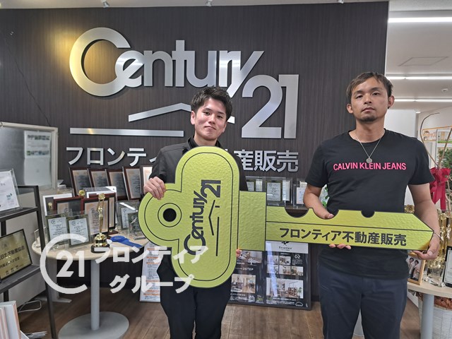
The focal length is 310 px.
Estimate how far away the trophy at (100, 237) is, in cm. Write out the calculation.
Endpoints: (100, 193), (100, 252)
Physical size ~ 39.9 cm
Size in pixels = 252 - 193 = 59 px
Distance from the camera = focal length * physical size / size in pixels = 310 * 39.9 / 59 = 209.6 cm
